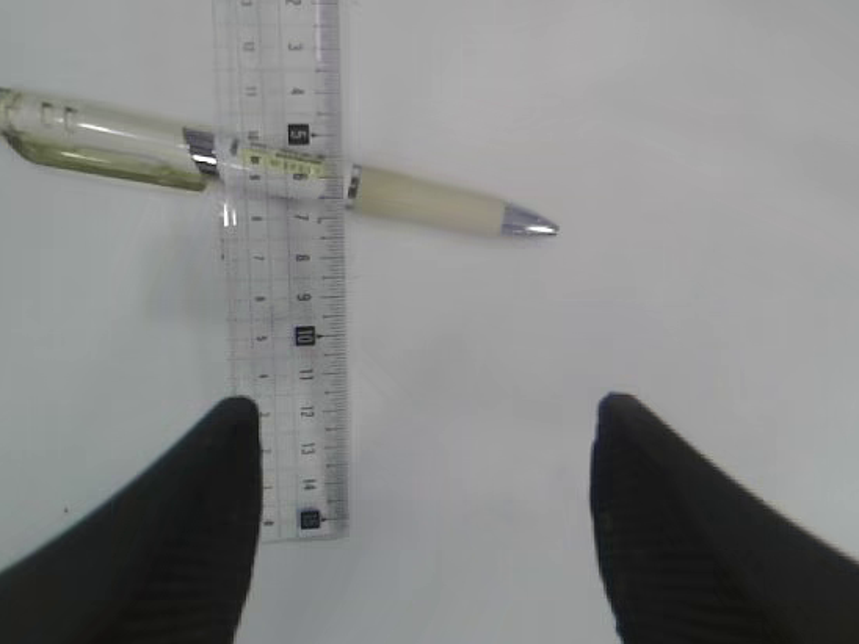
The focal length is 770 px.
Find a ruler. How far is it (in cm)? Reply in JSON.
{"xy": [278, 144], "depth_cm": 18.5}
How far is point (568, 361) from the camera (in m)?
0.210
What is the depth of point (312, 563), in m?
0.203
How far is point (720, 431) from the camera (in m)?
0.219
